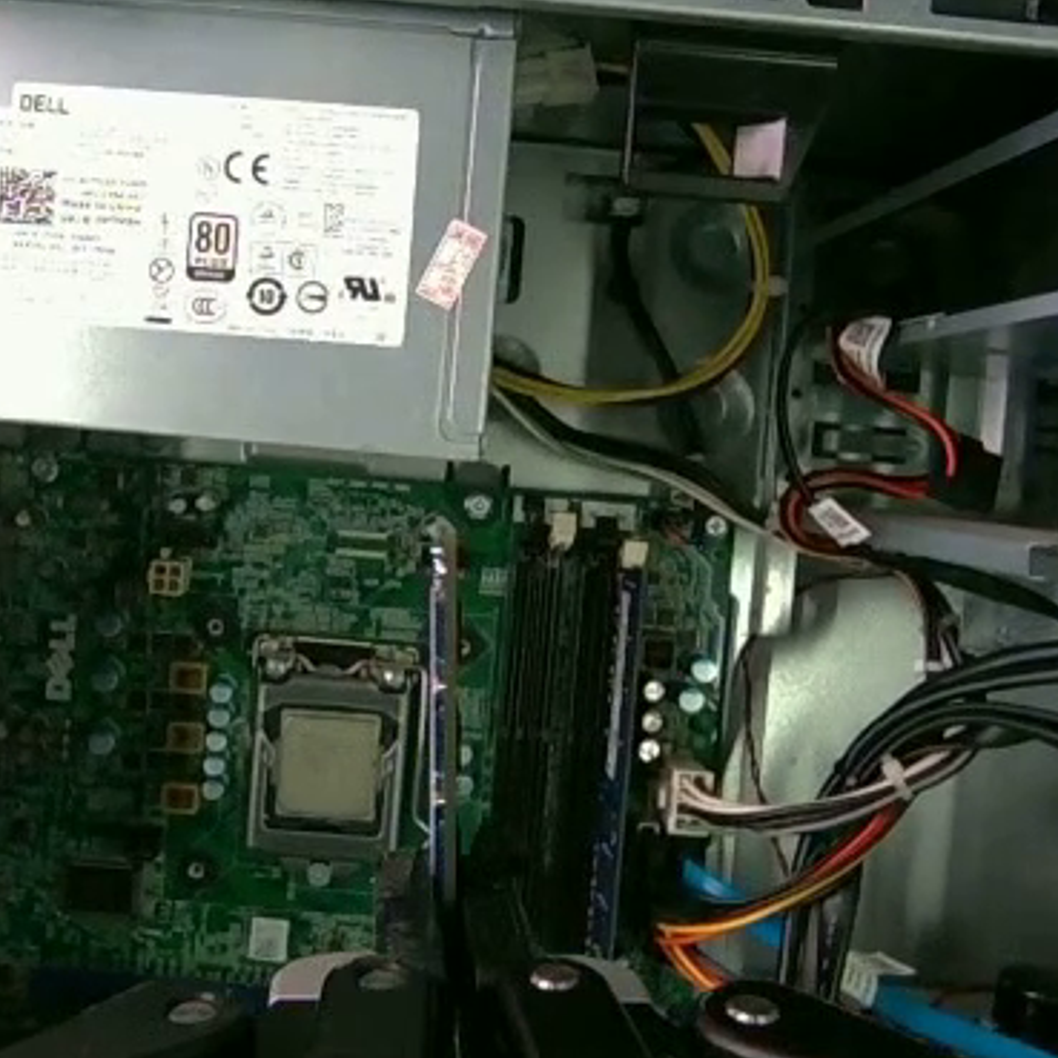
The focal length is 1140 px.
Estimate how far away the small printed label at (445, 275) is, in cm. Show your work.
True span ≈ 1.5 cm
Edge pixels: (432, 303), (469, 228)
Apparent span = √((469 − 432)² + (303 − 228)²) = 84 px
Depth = focal length × true span / apparent span = 1140 × 1.5 / 84 = 20.4 cm
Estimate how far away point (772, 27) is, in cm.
19.5
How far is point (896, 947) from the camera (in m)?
0.366
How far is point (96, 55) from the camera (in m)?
0.202
